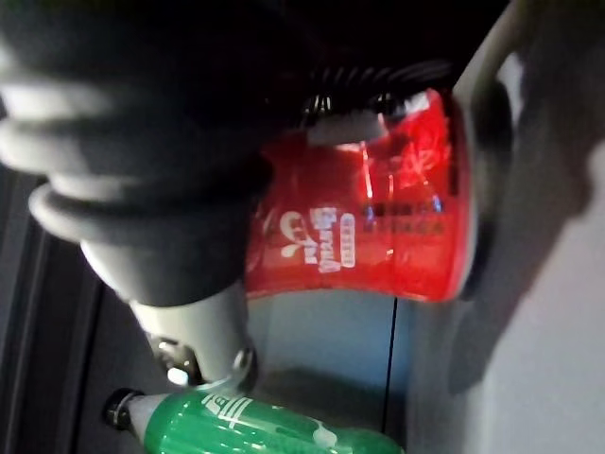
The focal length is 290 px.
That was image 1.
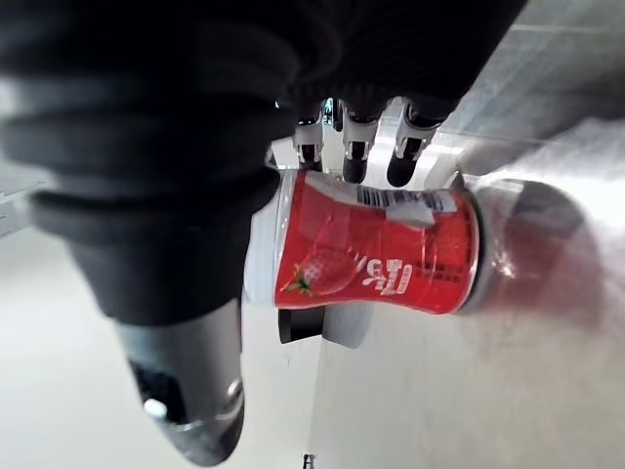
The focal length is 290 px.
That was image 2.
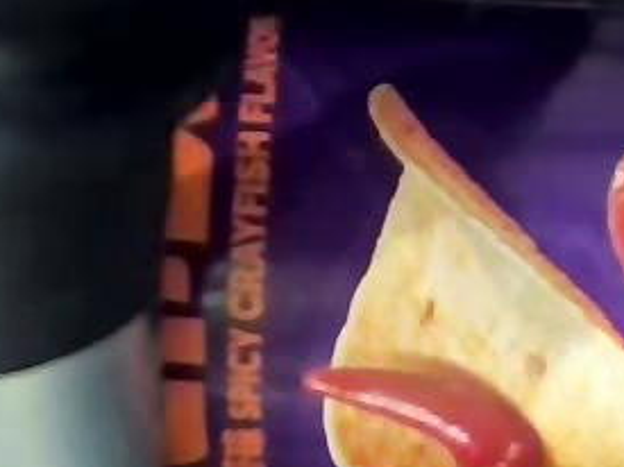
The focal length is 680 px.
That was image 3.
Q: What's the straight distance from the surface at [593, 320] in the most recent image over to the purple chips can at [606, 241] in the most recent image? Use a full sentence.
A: The surface at [593, 320] in the most recent image and the purple chips can at [606, 241] in the most recent image sit about 0.009 m from each other.
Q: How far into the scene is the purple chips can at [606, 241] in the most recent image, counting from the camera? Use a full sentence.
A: Relative to the camera, the purple chips can at [606, 241] in the most recent image sits at a depth of 0.080 m.
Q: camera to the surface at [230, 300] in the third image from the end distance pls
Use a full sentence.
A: The surface at [230, 300] in the third image from the end has a depth from the camera of 0.073 m.
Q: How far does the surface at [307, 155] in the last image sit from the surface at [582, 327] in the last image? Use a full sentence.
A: Going straight from the surface at [582, 327] in the last image to the surface at [307, 155] in the last image covers 0.037 m.
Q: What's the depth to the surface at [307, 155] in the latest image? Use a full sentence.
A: The distance between the lens and the surface at [307, 155] in the latest image is 0.078 m.
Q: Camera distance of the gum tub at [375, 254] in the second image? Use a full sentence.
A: From where the picture was taken, the gum tub at [375, 254] in the second image is about 0.106 m away.
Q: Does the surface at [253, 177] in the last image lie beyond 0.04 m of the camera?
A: Yes.
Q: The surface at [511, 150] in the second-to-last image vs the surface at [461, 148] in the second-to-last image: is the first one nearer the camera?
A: Yes.
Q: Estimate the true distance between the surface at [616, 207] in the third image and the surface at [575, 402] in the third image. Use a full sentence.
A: Measured in 3D, the distance from the surface at [616, 207] in the third image to the surface at [575, 402] in the third image is 0.023 m.
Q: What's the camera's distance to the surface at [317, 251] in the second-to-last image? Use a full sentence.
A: Along the camera's viewing axis, the surface at [317, 251] in the second-to-last image is 0.103 m out.
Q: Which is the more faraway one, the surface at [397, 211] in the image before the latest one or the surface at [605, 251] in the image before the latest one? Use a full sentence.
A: Between the surface at [397, 211] in the image before the latest one and the surface at [605, 251] in the image before the latest one, the more distant from the lens is the surface at [397, 211] in the image before the latest one.
